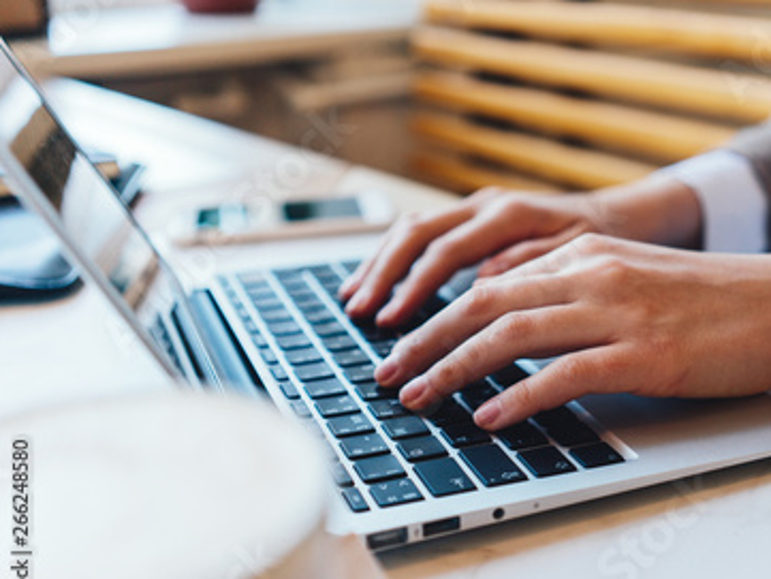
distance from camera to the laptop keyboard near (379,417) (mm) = 675
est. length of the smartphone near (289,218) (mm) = 145
